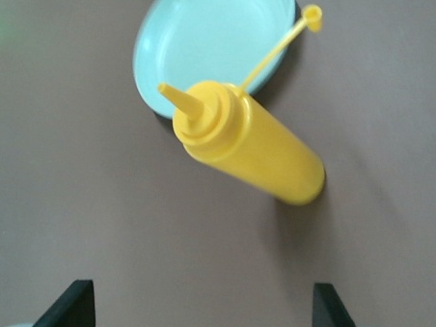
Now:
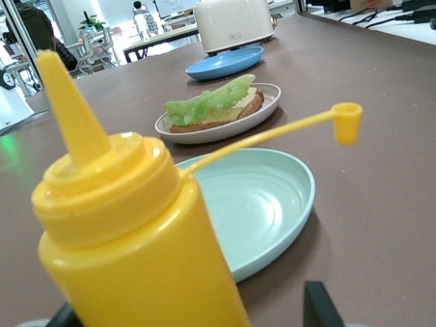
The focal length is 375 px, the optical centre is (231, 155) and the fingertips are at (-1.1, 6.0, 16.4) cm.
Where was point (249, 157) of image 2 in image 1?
out of view
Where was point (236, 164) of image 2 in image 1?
out of view
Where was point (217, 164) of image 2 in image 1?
out of view
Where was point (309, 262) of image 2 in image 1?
[303, 48]
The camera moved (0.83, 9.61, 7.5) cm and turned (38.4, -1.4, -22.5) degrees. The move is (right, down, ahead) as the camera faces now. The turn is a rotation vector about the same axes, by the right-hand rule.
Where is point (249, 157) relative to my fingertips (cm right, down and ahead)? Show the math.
Same point in image 1: out of view, so can't triangulate
Depth by eye ≈ 38.8 cm
Right of the camera = (x - centre x) · depth / focal length = (249 - 231) · 38.8 / 375 = 1.9 cm
Down from the camera = (y - centre y) · depth / focal length = (157 - 155) · 38.8 / 375 = 0.2 cm
Offset = (right, down, depth) - fingertips = (1.9, 0.2, 38.8) - (-1.1, 6.0, 16.4) = (3.0, -5.8, 22.4) cm
If I closed now, would that point be between the fingertips? no
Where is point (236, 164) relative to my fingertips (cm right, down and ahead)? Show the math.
Same point in image 1: out of view, so can't triangulate
Depth by eye ≈ 39.2 cm
Right of the camera = (x - centre x) · depth / focal length = (236 - 231) · 39.2 / 375 = 0.5 cm
Down from the camera = (y - centre y) · depth / focal length = (164 - 155) · 39.2 / 375 = 0.9 cm
Offset = (right, down, depth) - fingertips = (0.5, 0.9, 39.2) - (-1.1, 6.0, 16.4) = (1.6, -5.1, 22.8) cm
If I closed now, would that point be between the fingertips? no
